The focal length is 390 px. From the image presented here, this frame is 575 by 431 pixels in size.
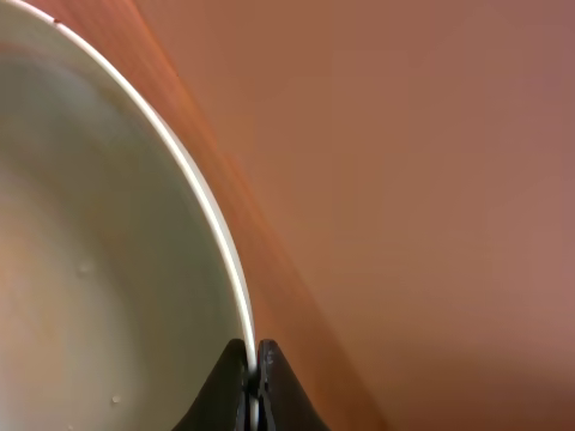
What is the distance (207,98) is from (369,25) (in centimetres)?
20.5

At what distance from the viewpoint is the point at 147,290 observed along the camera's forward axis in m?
0.101

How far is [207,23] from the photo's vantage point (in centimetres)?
42.0

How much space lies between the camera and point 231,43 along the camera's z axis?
429 mm

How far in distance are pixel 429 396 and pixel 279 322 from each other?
1.305 feet

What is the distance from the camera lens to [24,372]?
11.0 centimetres

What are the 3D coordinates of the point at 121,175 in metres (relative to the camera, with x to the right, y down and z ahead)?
(-0.042, -0.010, 0.096)

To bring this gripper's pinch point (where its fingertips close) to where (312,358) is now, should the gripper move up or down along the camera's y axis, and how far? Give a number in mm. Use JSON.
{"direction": "down", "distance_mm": 194}

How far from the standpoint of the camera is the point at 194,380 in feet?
0.334

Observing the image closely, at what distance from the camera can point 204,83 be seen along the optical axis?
46.5 centimetres

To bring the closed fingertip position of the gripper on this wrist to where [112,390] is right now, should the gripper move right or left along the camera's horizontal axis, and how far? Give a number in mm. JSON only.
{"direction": "left", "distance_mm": 41}

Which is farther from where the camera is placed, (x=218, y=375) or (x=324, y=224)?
(x=324, y=224)

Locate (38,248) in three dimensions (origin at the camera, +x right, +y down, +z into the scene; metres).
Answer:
(-0.071, 0.009, 0.104)

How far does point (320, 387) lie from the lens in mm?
629

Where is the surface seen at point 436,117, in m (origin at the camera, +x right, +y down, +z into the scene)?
(0.159, -0.105, 0.433)

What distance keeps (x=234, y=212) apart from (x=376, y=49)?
0.257m

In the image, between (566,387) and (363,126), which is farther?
(566,387)

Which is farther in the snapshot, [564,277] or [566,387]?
[566,387]

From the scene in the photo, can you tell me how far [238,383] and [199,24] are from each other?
0.437 meters

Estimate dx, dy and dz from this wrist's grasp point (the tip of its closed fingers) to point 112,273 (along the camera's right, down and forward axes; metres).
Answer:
(-0.039, -0.019, 0.008)

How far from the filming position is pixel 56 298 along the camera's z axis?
106mm

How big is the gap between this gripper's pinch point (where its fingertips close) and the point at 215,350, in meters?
0.011

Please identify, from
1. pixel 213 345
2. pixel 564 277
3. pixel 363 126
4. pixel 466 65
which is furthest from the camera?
pixel 564 277

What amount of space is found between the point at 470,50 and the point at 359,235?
10.42 inches

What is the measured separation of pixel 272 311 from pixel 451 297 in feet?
0.868

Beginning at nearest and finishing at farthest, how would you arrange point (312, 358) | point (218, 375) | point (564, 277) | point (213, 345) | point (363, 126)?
point (218, 375) → point (213, 345) → point (363, 126) → point (564, 277) → point (312, 358)

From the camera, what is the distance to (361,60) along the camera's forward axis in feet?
1.351
